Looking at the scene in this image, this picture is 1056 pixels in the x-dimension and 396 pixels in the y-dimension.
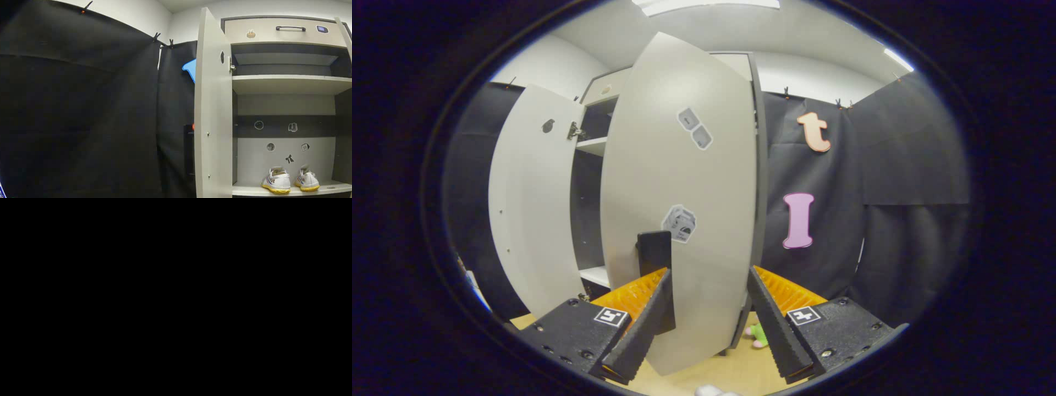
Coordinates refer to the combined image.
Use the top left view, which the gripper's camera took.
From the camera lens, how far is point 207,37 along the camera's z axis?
36.0cm

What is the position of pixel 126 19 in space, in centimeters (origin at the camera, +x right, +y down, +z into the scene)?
(-58.0, -94.0, 152.1)

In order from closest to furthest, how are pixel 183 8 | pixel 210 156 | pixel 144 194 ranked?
pixel 210 156, pixel 144 194, pixel 183 8

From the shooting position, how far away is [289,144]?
23.23 inches

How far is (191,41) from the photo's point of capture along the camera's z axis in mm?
1240

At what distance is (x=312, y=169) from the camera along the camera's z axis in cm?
50.5

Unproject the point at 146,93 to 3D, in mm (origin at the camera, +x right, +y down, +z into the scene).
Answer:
(-193, -40, 1098)

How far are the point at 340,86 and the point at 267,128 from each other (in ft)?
1.26

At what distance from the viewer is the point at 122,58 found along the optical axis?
997 millimetres

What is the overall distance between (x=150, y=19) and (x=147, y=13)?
0.10 meters

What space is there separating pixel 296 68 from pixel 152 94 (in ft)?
2.84

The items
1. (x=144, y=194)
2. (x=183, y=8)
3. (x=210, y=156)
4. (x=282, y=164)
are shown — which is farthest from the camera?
(x=183, y=8)

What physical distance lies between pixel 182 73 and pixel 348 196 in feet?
3.98

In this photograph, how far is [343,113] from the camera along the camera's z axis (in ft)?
1.39

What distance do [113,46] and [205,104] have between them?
86.2 centimetres

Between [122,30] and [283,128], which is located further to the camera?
[122,30]

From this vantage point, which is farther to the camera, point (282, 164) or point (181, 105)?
point (181, 105)

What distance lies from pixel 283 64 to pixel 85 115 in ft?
3.34

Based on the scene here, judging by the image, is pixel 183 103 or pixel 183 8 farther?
pixel 183 8

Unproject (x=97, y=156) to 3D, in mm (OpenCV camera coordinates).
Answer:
(-438, 304, 785)

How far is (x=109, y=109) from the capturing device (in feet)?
2.96

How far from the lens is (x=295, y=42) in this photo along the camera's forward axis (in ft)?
1.50

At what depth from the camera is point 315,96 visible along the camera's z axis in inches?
22.69
